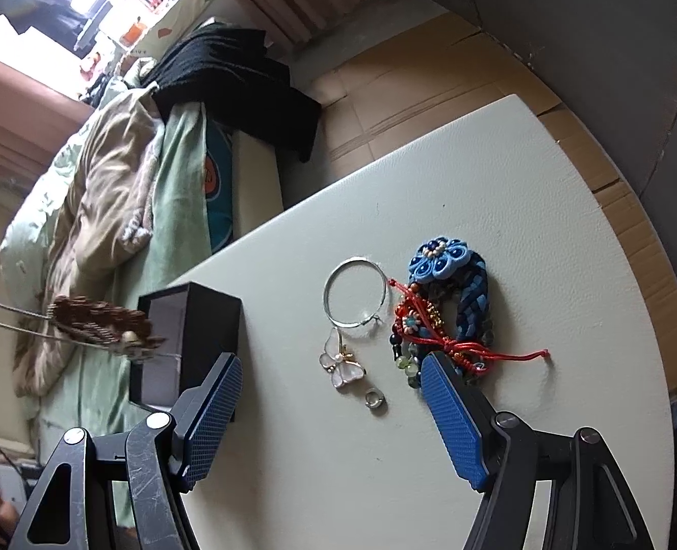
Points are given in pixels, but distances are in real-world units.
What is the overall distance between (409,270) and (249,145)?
0.740 meters

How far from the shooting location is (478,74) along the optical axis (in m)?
0.727

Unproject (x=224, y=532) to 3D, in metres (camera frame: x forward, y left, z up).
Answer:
(0.214, 0.108, -0.250)

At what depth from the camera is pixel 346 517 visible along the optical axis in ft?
0.566

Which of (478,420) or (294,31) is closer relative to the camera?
(478,420)

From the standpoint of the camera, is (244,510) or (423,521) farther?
(244,510)

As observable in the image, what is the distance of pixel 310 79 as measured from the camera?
114.0cm

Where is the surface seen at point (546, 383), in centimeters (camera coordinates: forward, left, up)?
(14.0, -11.6, -6.0)

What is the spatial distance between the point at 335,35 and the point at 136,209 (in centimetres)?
129.2

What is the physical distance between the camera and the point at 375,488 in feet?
0.563

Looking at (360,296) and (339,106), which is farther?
(339,106)

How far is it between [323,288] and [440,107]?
77.5 centimetres

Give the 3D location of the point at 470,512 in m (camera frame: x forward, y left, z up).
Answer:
(0.136, -0.081, -0.142)

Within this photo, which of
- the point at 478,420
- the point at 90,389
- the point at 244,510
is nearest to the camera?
the point at 478,420

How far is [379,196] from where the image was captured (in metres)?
0.236

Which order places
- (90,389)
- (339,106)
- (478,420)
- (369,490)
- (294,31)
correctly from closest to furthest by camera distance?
1. (478,420)
2. (369,490)
3. (90,389)
4. (339,106)
5. (294,31)

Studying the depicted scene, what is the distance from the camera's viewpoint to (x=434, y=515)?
5.77 inches

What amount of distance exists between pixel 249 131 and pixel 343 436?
0.825 meters

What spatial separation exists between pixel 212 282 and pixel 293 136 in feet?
2.496

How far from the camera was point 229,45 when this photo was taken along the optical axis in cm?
80.7

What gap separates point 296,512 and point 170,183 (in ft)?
1.777

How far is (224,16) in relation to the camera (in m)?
1.005

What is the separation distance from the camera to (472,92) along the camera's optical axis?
722 millimetres
